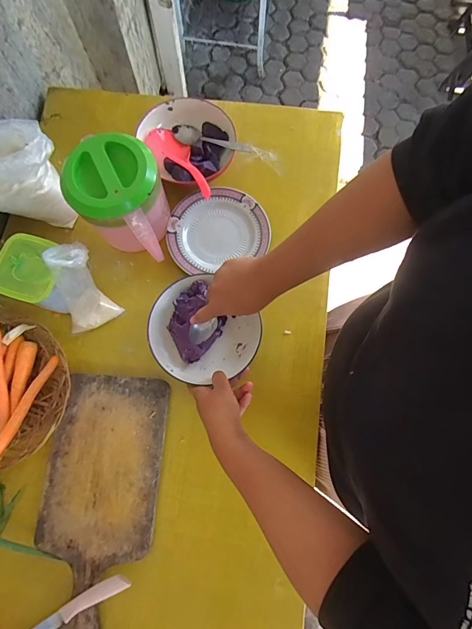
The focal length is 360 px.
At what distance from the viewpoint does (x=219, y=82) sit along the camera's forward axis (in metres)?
1.73

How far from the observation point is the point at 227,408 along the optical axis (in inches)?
18.32

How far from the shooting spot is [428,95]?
1.74 meters

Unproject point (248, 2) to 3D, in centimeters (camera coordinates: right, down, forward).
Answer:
(6.0, -154.1, 177.5)

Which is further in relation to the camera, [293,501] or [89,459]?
[89,459]

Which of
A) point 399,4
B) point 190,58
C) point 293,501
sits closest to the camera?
point 293,501

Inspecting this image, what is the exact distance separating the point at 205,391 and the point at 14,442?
31.6cm

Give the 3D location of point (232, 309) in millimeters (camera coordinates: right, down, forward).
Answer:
(-5, -7, 501)

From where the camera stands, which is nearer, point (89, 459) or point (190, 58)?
point (89, 459)

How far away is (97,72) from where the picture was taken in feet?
3.19

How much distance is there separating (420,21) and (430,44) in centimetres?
17.3

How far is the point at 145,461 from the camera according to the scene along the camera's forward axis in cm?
53.7

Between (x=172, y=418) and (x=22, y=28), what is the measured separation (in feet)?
2.55

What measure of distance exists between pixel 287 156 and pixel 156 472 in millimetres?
594

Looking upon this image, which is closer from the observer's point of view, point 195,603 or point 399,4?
point 195,603

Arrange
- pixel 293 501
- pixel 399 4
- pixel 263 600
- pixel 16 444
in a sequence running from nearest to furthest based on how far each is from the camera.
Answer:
pixel 293 501 → pixel 263 600 → pixel 16 444 → pixel 399 4

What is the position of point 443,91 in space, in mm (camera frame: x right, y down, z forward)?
(1004, -1080, 1740)

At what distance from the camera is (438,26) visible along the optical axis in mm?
1868

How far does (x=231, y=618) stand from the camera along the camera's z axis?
19.58 inches

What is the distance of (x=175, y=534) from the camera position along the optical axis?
0.52m

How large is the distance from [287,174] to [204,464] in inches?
20.86

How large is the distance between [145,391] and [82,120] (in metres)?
0.56

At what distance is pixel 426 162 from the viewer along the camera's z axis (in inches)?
11.43
